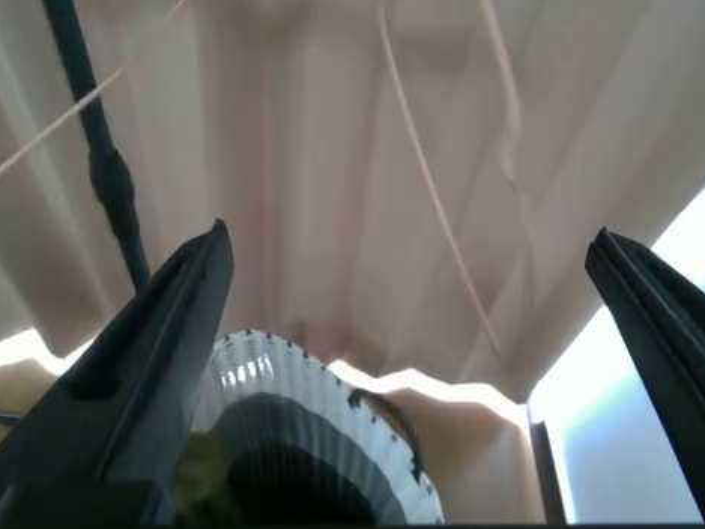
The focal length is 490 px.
Which is nearer to the camera, would you say: the spot at column 3, row 208 or the spot at column 507, row 424?
Answer: I'd say the spot at column 3, row 208.
how much further back is the spot at column 142, row 212 compared to the spot at column 191, row 114
Roughly is fine.
Answer: Looks like 5 inches.
Tell me the distance from the viewpoint to the spot at column 313, row 232. Roughly is fine.
Answer: The camera is 35 inches from the spot at column 313, row 232.
